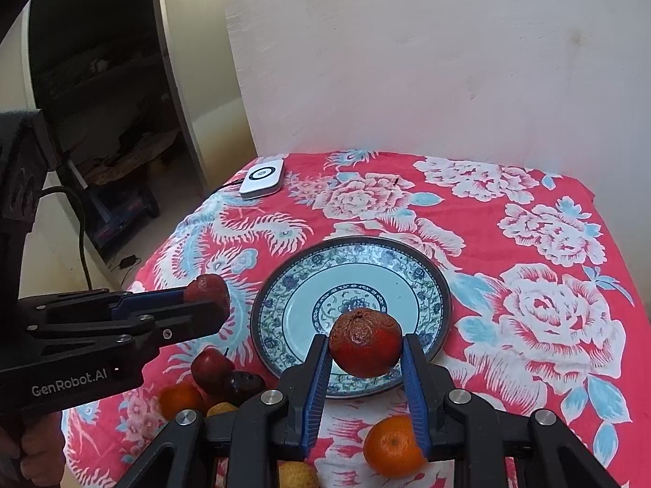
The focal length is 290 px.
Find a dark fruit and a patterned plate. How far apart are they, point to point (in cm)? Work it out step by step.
Dark fruit: pixel (365, 341), depth ≈ 10.6 cm
Patterned plate: pixel (337, 276), depth ≈ 24.3 cm
Gap across the image ≈ 3.3 cm
Depth gap = 24.3 − 10.6 = 13.7 cm
Distance = √(gap across the image² + depth gap²) = √(3.3² + 13.7²) = 14.1 cm
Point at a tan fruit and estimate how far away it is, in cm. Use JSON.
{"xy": [297, 478], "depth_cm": 11.8}
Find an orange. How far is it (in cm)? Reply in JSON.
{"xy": [391, 451], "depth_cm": 12.0}
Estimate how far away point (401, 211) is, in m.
0.310
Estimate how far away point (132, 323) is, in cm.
9.0
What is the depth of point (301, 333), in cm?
20.4
